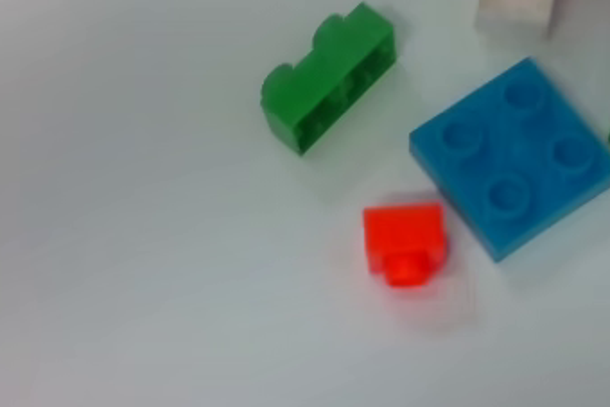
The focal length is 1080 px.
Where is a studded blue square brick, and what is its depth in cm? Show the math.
Location: (517, 156)
Opposite edges: (468, 95), (561, 219)
Apparent size = sqrt((561 - 468)^2 + (219 - 95)^2) = 155 px
True size: about 3.1 cm
Distance = focal length * true size / apparent size = 1080 * 3.1 / 155 = 21.6 cm
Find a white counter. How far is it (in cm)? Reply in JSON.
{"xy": [61, 397], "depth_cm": 21.2}
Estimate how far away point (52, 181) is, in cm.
22.8
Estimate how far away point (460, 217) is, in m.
0.219
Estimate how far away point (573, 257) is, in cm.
21.6
